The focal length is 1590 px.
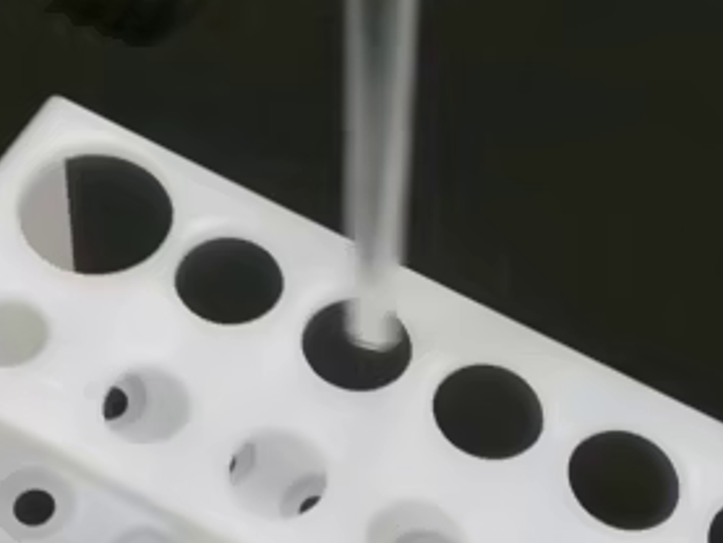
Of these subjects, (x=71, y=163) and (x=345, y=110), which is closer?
(x=71, y=163)

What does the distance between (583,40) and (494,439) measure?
180 millimetres

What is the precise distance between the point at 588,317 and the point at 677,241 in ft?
0.122

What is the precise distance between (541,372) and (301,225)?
5.7cm

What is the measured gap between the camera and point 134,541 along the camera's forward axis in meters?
0.370

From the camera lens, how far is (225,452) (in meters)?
0.293

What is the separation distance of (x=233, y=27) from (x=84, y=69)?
0.045 metres

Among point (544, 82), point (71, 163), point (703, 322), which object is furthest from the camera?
point (544, 82)

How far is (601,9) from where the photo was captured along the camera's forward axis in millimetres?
485

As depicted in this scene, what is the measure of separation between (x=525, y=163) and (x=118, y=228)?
117 mm

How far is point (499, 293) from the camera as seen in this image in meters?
0.427

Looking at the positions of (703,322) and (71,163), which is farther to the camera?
(703,322)

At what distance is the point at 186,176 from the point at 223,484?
0.069 meters

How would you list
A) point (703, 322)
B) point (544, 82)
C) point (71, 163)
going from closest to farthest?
point (71, 163)
point (703, 322)
point (544, 82)

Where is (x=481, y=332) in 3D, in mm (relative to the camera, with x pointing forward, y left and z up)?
(313, -24, -12)

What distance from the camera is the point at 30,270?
1.014ft

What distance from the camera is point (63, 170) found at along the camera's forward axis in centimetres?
33.8

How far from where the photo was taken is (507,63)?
0.469 m

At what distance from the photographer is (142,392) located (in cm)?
30.4

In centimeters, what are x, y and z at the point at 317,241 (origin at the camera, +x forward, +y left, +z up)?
(32.1, 0.9, 0.6)

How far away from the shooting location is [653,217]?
1.464ft

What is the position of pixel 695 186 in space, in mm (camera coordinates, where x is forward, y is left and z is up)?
(454, -94, 24)

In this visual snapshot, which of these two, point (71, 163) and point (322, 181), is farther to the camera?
point (322, 181)
